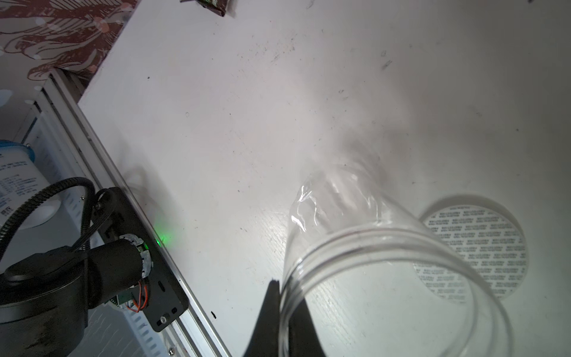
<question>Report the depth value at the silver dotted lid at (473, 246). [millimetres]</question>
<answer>181mm</answer>
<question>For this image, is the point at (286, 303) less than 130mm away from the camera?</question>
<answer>yes</answer>
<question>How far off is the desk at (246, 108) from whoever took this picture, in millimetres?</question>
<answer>235mm</answer>
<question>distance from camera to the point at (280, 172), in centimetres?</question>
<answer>22.8cm</answer>
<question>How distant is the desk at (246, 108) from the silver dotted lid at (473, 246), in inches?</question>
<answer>10.2in</answer>
